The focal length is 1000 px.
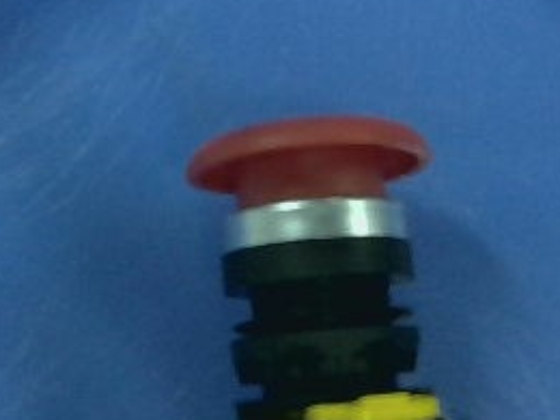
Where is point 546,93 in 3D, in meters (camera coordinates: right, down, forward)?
(0.047, -0.021, 0.178)

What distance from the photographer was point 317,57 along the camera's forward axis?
180 millimetres

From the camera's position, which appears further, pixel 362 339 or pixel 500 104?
pixel 500 104

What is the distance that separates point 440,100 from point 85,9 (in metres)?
0.067

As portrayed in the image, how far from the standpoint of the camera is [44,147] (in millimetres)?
179

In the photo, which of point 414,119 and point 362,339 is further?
point 414,119

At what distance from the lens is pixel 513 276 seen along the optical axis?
0.565ft

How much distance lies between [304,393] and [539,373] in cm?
5.2

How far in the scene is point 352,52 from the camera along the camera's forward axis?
7.08 inches

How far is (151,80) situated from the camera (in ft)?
0.594

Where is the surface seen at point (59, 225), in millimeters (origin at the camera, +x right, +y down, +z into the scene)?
(-39, 3, 177)

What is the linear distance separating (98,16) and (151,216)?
0.039m

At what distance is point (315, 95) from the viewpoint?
0.179 meters

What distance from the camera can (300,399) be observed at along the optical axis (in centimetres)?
13.7

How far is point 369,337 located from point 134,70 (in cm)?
7.2

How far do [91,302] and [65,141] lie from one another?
3.0cm

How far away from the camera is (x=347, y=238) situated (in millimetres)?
142

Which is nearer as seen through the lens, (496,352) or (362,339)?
(362,339)

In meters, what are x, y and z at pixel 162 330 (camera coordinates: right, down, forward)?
(-0.020, 0.021, 0.173)

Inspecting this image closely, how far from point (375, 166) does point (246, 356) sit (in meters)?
0.033

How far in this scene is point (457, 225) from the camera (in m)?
0.174
